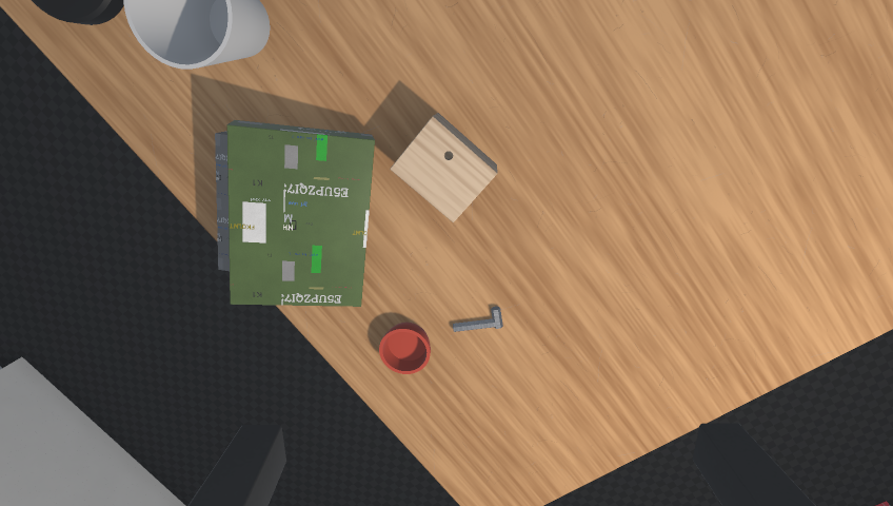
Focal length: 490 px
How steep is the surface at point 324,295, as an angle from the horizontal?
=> 18 degrees
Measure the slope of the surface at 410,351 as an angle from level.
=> 0 degrees
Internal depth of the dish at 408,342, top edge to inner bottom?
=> 0.016 meters
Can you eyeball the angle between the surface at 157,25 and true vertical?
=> 8 degrees
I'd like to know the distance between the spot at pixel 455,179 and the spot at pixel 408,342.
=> 0.186 meters
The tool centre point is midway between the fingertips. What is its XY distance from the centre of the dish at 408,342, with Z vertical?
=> 0.190 meters
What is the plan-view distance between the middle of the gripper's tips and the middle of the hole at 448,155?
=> 0.040 meters
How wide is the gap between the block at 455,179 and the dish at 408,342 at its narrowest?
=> 0.123 meters
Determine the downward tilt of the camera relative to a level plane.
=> 70 degrees
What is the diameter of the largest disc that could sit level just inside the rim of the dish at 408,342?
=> 0.044 meters
